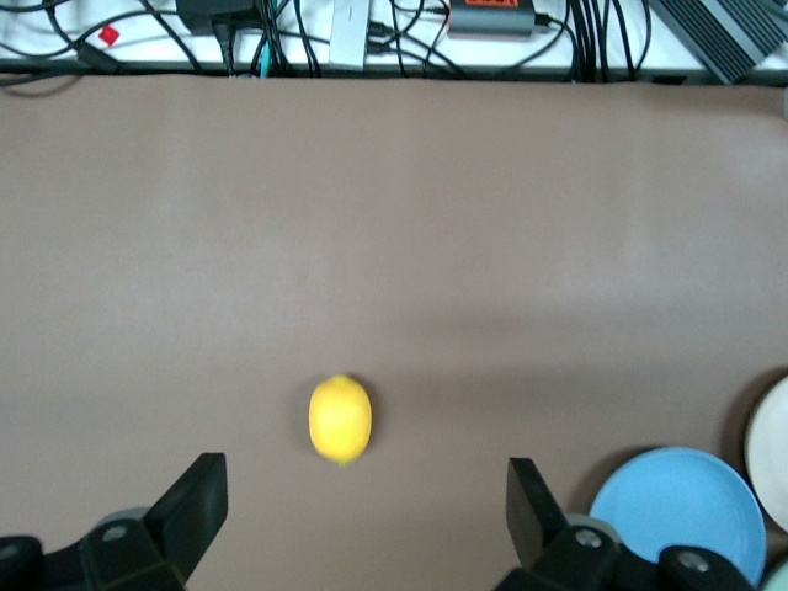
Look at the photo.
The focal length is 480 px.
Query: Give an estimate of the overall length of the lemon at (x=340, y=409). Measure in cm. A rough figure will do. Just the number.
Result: 9
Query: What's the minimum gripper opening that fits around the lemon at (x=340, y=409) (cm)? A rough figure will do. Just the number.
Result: 6
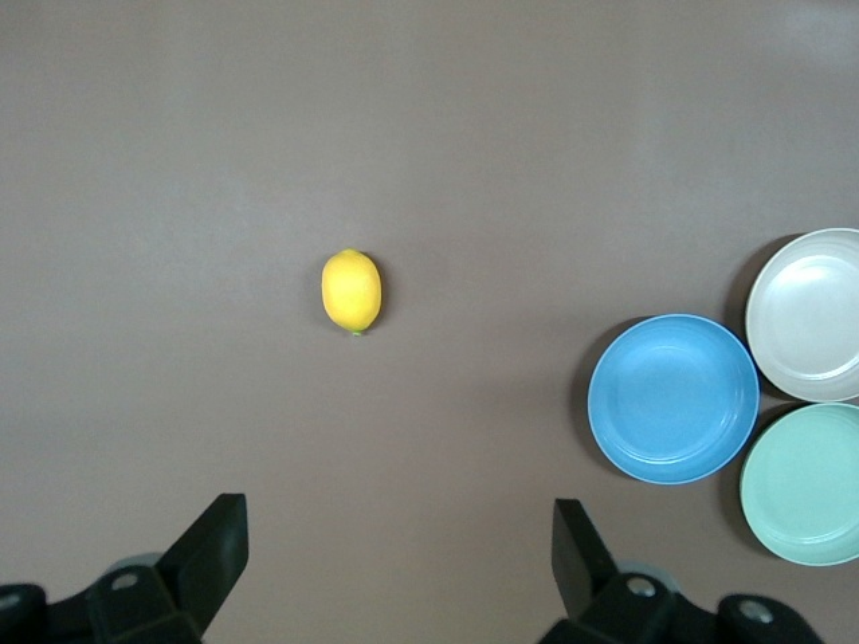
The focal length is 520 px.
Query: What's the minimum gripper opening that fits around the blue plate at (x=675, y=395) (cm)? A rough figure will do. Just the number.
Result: 19
